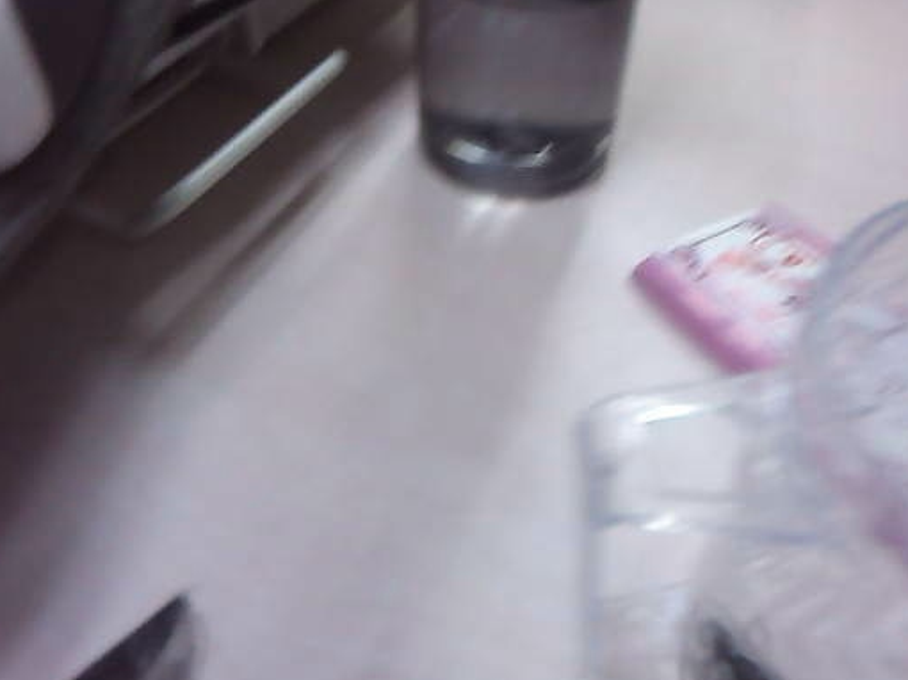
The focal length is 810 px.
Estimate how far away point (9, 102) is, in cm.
15.1
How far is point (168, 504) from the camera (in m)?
0.187
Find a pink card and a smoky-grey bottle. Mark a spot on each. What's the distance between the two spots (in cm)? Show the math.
Pink card: at (736, 282), depth: about 23.9 cm
Smoky-grey bottle: at (522, 31), depth: about 23.6 cm
Gap in the image plane: about 9.6 cm
Depth gap = 23.9 - 23.6 = 0.3 cm
Distance = sqrt(gap in the image plane^2 + depth gap^2) = sqrt(9.6^2 + 0.3^2) = 9.6 cm
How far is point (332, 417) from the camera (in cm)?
20.7
